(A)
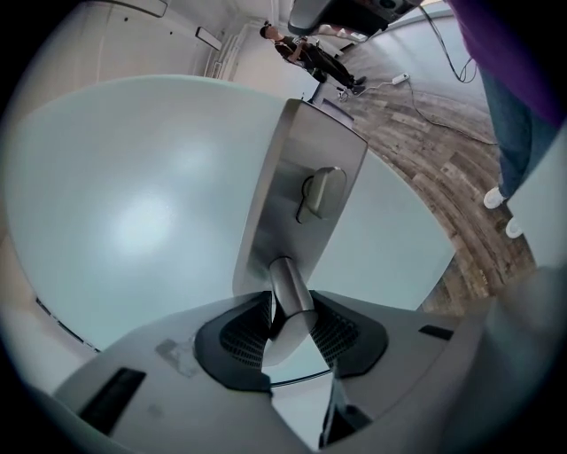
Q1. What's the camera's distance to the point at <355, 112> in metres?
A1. 1.506 m

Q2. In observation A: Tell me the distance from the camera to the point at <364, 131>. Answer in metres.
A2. 1.328 m

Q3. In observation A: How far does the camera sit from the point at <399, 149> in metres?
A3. 0.888 m

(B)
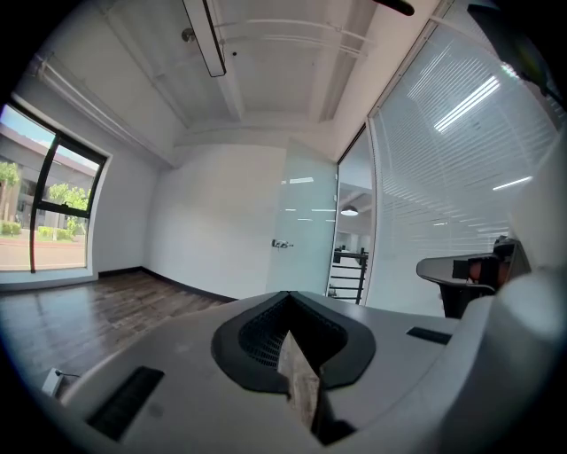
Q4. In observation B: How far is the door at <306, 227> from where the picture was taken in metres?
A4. 1.559 m

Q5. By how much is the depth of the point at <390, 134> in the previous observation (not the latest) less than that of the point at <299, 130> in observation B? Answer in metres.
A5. 1.129 m

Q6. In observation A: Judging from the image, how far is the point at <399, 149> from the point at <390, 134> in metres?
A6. 0.237 m

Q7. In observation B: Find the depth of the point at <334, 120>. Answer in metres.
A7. 2.016 m

